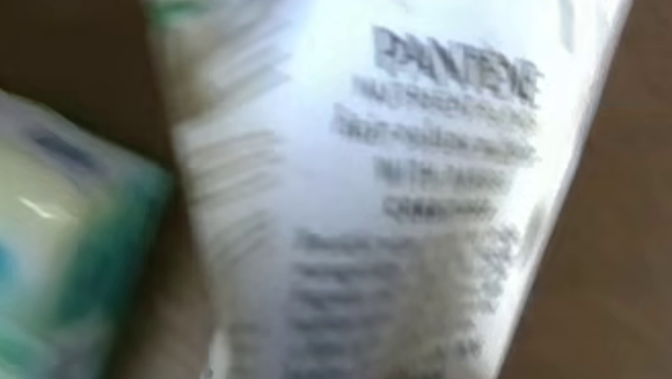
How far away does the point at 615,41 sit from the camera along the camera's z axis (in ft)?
0.33

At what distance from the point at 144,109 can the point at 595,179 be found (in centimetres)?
7.9

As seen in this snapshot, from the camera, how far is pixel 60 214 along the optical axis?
0.10 meters

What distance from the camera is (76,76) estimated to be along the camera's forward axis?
0.12m

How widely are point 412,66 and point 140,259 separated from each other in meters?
0.06

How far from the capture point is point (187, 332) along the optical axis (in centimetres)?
12.5

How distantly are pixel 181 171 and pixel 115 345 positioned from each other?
0.124ft

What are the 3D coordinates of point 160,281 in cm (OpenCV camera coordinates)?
(-3.3, 1.7, 12.5)

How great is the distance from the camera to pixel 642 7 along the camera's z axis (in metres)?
0.10

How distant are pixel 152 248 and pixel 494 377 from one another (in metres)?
0.07

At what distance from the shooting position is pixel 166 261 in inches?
4.87

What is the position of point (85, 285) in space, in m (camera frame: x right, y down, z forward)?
(-0.040, 0.015, 0.105)

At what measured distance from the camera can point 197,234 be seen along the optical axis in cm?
12.1

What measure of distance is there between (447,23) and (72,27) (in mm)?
74

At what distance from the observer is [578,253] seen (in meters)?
0.10

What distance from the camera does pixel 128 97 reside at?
0.12 meters

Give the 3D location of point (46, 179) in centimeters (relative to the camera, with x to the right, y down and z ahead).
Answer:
(-4.4, -0.2, 10.0)
